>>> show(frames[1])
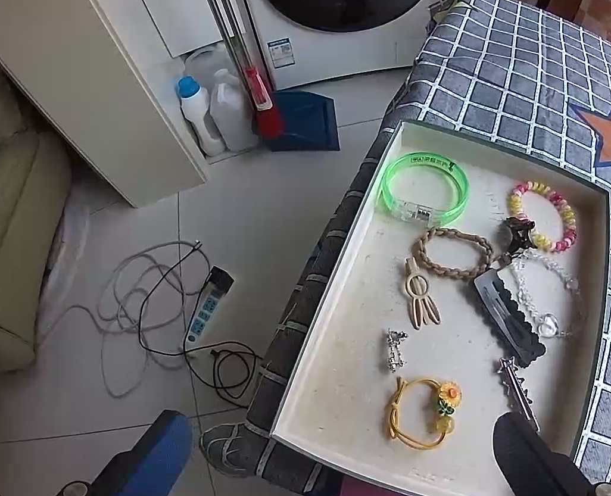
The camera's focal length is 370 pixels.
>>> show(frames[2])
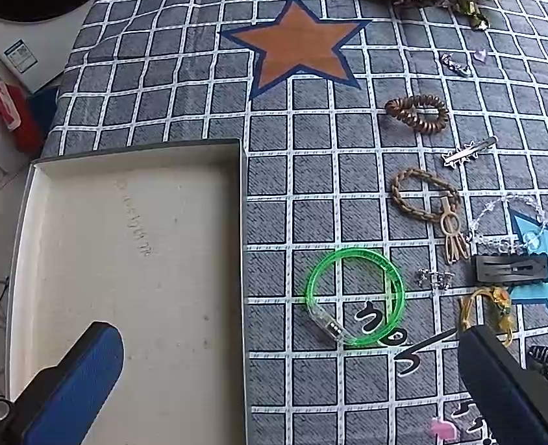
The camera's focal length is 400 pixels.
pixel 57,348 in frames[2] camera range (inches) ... 12
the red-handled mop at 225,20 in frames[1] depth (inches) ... 30
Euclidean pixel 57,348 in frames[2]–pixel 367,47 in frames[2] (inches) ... 17
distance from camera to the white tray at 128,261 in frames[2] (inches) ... 13
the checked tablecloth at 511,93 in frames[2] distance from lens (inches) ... 14
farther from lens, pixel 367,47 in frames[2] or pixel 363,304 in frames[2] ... pixel 367,47 in frames[2]
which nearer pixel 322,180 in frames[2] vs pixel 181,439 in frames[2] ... pixel 181,439 in frames[2]
